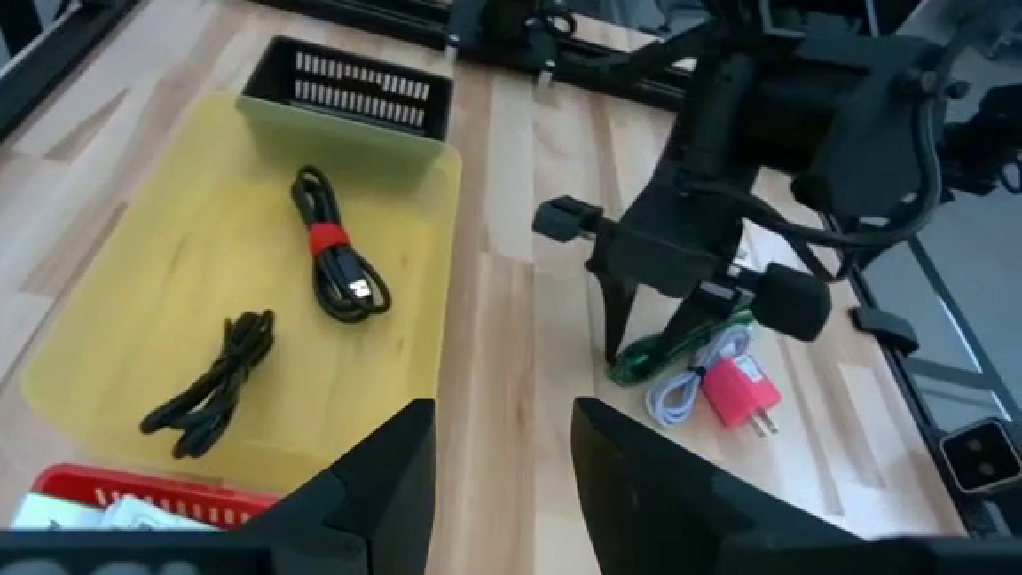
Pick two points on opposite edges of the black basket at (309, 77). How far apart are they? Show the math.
Actual size ≈ 15.6 cm
Edges: (258, 64), (447, 108)
Size in the image = √((447 - 258)² + (108 - 64)²) = 194 px
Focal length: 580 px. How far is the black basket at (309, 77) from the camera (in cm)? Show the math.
Depth = focal length · actual size / size in the image = 580 · 15.6 / 194 = 46.6 cm
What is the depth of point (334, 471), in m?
0.07
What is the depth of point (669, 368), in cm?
42.7
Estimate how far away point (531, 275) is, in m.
0.45
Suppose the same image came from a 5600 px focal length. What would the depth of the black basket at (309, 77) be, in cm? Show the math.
Depth = focal length · actual size / size in the image = 5600 · 15.6 / 194 = 450.3 cm
